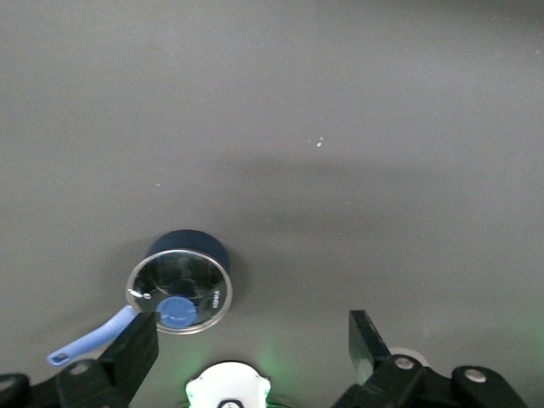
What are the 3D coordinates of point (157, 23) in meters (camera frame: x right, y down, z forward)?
(-0.171, -0.269, 0.477)

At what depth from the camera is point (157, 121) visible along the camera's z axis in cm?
52.8

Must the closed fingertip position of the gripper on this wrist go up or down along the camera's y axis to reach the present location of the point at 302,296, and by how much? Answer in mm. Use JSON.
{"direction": "down", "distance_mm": 124}

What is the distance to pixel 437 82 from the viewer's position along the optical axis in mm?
557

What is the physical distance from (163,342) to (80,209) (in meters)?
0.328

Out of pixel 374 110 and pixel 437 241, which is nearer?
pixel 374 110

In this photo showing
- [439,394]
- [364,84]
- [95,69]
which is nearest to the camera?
[439,394]

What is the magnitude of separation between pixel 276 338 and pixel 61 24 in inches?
26.90

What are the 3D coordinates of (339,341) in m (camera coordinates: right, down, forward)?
(0.149, 0.307, 0.752)

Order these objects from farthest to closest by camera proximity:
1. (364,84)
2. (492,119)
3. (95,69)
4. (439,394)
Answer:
(492,119) > (364,84) > (95,69) > (439,394)

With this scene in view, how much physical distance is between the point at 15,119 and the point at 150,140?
19.9 centimetres

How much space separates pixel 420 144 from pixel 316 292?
0.357 meters

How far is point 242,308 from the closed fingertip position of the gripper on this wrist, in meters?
0.544

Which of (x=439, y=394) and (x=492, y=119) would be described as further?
(x=492, y=119)

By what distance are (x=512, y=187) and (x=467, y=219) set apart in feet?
0.352

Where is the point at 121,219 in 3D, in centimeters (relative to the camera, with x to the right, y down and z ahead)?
(-27.1, 2.2, 58.2)

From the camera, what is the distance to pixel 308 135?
22.28 inches

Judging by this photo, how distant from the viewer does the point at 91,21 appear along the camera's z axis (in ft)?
1.530

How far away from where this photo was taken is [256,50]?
1.660 feet

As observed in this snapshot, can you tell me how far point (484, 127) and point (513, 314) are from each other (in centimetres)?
48.8

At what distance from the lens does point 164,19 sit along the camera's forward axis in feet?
1.561

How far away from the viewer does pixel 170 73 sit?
1.651ft

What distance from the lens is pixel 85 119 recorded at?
513 millimetres

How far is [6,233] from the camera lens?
22.27 inches

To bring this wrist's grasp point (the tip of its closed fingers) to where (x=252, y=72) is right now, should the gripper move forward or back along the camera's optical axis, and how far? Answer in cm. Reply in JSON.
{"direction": "forward", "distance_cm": 35.3}

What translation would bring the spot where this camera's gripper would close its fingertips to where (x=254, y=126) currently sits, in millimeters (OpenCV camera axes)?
(-23, -198, 384)

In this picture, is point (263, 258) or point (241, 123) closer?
point (241, 123)
